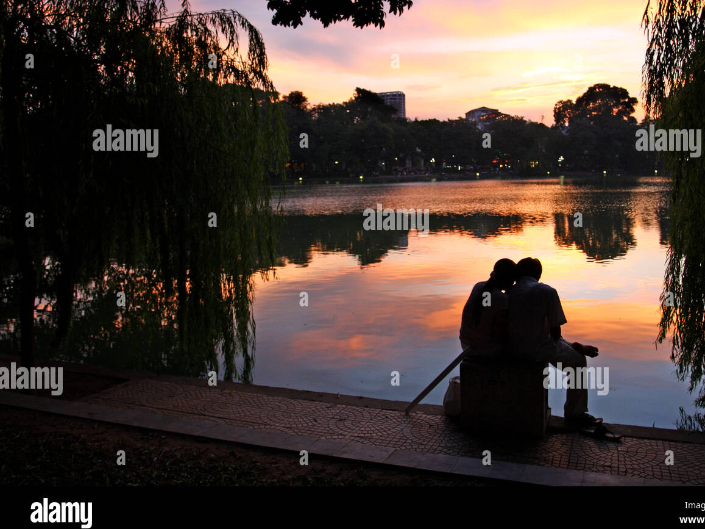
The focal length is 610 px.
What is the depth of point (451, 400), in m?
5.730
